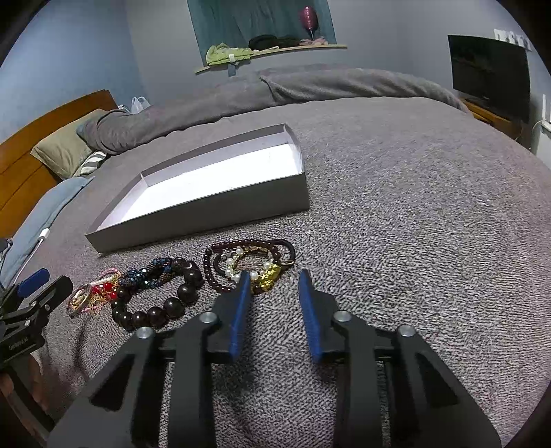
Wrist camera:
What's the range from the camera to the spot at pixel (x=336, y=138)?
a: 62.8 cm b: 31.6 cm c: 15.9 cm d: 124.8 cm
b
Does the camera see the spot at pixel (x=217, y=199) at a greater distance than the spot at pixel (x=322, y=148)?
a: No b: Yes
a
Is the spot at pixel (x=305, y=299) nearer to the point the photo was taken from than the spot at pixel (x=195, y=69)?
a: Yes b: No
a
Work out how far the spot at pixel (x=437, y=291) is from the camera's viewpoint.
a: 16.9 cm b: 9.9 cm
b
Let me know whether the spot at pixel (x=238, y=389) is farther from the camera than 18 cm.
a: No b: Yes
a
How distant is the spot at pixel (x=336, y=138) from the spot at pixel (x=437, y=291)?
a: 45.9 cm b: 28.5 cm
b
